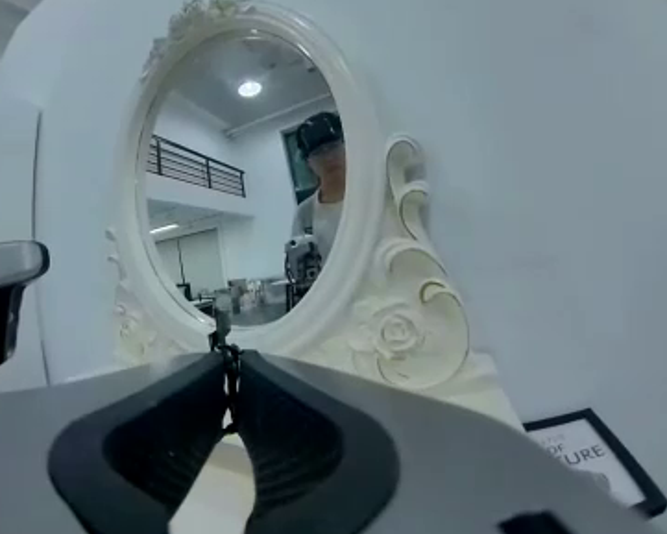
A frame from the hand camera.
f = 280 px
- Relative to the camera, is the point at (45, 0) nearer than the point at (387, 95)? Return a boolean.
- false
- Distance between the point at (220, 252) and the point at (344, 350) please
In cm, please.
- I get 28.0 cm.
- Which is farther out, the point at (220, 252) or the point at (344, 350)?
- It's the point at (220, 252).
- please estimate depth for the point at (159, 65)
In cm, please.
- About 40.8 cm from the camera.
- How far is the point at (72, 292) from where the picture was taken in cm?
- Roughly 60.2 cm.
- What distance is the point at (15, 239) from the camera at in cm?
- Depth: 60.5 cm.
